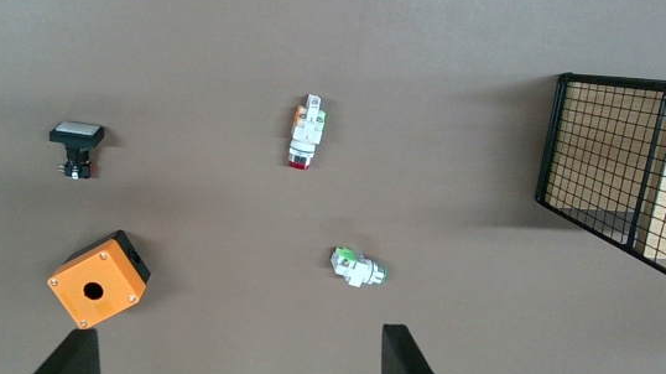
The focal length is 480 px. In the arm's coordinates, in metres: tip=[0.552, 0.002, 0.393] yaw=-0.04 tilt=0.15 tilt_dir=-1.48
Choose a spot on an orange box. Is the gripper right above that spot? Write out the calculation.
Orange box: at (100, 281)
Spot straight below the gripper: (257, 128)
Gap right in the picture ≈ -0.174 m
Gap up in the picture ≈ -0.153 m
Picture right, in the arm's axes = (cos(yaw), sin(yaw)) = (cos(-0.04), sin(-0.04)) = (0.999, -0.040)
Picture up, in the arm's axes = (-sin(yaw), cos(yaw)) = (0.040, 0.999)
Move = gap right * picture right + gap up * picture up = -0.174 * (0.999, -0.040) + (-0.153) * (0.040, 0.999) = (-0.180, -0.146) m
Target = tip + move = (0.552, 0.002) + (-0.180, -0.146) = (0.372, -0.144) m
Distance to move = sqrt((-0.180)^2 + (-0.146)^2) = 0.232 m
Lined up (within 0.02 m)? 0.232 >= 0.02, so no
